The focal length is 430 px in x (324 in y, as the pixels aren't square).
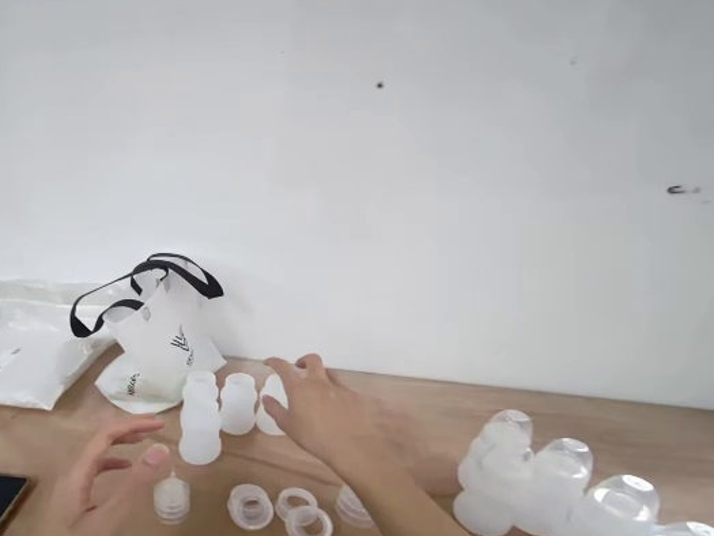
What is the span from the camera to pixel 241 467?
1.628 ft

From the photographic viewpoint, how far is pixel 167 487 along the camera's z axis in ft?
1.295

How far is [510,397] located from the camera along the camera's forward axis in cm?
80.8

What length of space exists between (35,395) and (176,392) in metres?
0.211

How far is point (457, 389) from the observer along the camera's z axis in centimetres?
81.4

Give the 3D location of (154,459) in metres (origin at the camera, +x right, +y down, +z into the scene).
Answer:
(-0.130, 0.169, 0.255)

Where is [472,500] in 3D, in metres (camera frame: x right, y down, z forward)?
(0.109, 0.314, 0.491)

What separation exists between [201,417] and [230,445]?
8.2 cm

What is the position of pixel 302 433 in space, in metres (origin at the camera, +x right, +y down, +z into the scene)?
(-0.048, 0.192, 0.379)

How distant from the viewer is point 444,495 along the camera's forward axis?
54.8 centimetres

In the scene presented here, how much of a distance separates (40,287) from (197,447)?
511 millimetres

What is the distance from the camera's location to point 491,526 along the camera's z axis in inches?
19.26

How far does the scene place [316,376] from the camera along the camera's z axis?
436 mm

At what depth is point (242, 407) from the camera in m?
0.557

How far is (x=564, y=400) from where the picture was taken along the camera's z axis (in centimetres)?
82.5
